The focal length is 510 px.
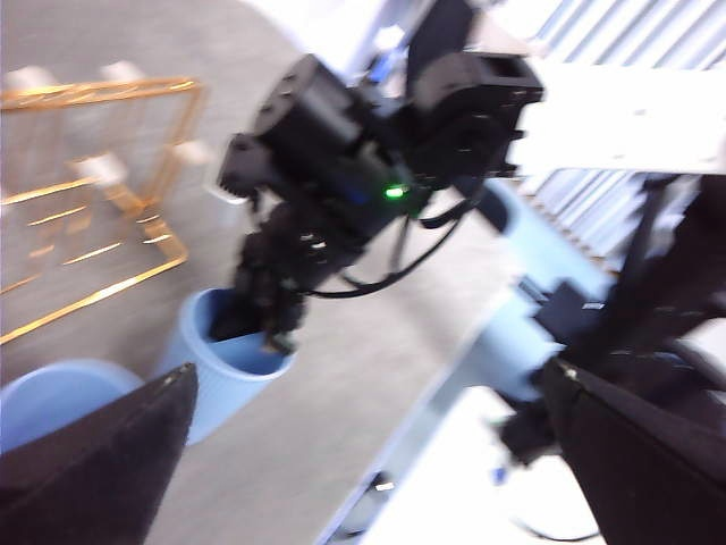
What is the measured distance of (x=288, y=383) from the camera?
50.3cm

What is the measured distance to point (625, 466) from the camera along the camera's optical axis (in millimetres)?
99

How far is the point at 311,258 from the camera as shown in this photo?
350mm

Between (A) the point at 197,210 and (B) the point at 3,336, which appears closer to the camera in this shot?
(B) the point at 3,336

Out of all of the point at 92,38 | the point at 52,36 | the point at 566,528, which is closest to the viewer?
the point at 566,528

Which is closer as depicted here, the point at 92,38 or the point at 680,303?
the point at 680,303

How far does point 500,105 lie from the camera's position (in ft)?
0.912

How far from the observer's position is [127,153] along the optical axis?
58.8 cm

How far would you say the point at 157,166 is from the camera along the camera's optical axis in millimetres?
602

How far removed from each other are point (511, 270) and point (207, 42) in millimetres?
641

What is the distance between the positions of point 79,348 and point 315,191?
249mm

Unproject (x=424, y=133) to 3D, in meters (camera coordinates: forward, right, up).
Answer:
(0.293, 0.030, 0.079)

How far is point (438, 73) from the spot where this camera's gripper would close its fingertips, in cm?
21.2

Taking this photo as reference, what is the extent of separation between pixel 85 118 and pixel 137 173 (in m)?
0.090

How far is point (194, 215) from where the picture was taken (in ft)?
1.913

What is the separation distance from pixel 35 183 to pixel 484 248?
0.675 m

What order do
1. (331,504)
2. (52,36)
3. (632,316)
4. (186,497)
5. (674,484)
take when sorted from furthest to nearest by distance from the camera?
1. (52,36)
2. (632,316)
3. (331,504)
4. (186,497)
5. (674,484)

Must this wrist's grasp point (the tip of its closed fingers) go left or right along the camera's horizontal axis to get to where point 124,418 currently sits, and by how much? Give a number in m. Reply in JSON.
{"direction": "left", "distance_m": 0.047}

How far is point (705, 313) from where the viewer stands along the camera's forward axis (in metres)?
0.448

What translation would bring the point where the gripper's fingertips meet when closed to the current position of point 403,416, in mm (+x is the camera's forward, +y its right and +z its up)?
(421, 34, -127)

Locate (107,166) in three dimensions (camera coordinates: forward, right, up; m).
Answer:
(0.360, -0.183, 0.074)

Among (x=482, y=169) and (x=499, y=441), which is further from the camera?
(x=499, y=441)

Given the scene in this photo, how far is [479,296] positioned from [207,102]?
49.5cm

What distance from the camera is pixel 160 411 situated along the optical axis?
11.1 cm

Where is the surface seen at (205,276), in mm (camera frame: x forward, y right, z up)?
(534, -171, -3)

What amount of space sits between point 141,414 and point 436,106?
225 mm

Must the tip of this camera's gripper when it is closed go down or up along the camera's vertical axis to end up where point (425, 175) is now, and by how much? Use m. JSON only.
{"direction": "up", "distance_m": 0.086}
